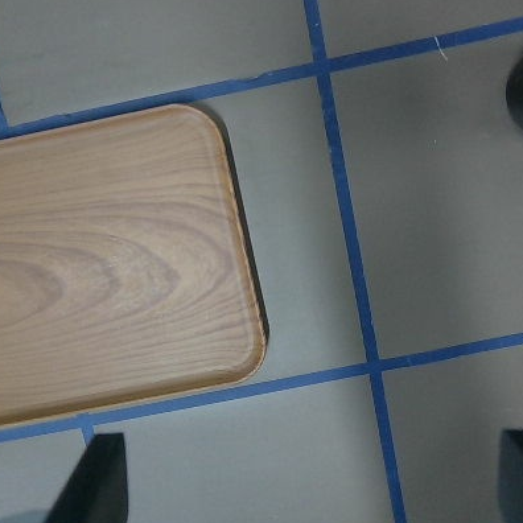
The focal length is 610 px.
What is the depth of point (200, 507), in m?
0.52
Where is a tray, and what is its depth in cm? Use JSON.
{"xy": [56, 271], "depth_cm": 47.7}
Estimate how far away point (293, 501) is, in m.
0.52
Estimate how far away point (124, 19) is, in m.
0.44
